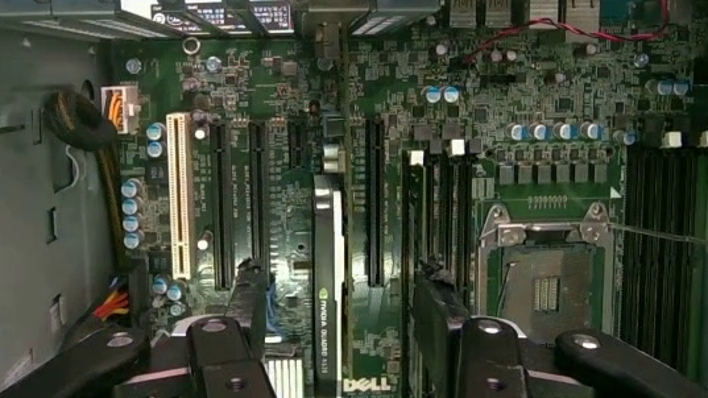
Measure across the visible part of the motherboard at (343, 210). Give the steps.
Physical span: about 31.2 cm
Opposite edges: (123, 225), (698, 187)
Span in pixels = sqrt((698 - 123)^2 + (225 - 187)^2) = 576 px
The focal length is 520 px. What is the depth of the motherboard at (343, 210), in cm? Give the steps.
Depth = focal length * physical span / span in pixels = 520 * 31.2 / 576 = 28.2 cm
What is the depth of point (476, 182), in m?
0.281
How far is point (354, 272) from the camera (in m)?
0.283
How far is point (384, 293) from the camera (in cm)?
28.4
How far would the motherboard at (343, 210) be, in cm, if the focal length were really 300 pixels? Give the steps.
Depth = focal length * physical span / span in pixels = 300 * 31.2 / 576 = 16.2 cm
